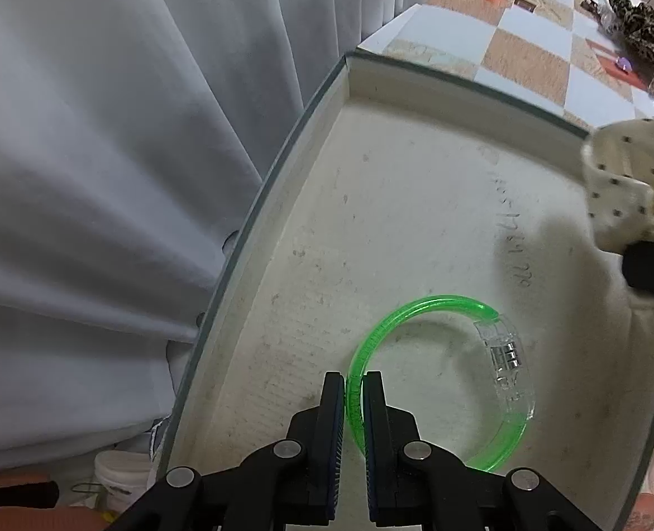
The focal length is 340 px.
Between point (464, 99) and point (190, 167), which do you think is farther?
point (190, 167)

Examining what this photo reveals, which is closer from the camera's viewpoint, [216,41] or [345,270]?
[345,270]

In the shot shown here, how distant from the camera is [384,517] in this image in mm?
60

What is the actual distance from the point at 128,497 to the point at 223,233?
0.58 metres

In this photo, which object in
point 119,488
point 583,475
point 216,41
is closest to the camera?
point 583,475

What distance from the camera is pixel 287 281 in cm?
16.3

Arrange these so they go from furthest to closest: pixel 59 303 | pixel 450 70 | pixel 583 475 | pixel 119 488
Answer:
pixel 119 488 → pixel 59 303 → pixel 450 70 → pixel 583 475

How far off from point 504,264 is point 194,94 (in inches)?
15.57

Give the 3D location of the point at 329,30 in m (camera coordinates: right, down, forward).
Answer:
(-0.004, -0.400, 0.487)

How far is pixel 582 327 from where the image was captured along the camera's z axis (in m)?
0.14

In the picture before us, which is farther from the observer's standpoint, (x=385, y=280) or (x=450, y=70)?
(x=450, y=70)

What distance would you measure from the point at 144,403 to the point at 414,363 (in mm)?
633

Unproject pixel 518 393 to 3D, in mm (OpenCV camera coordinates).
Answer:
(83, 55, 126)

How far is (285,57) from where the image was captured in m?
0.45

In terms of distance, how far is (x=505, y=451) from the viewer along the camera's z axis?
0.386 ft

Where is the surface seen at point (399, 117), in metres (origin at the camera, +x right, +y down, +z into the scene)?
(0.040, -0.085, 0.182)

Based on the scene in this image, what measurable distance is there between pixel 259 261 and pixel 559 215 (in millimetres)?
158

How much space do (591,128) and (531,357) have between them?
0.17 metres

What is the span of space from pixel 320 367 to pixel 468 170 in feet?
0.41

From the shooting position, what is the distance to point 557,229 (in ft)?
0.50

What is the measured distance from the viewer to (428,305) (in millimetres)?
140

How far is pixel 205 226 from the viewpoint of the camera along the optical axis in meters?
0.66

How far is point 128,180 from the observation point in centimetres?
39.1
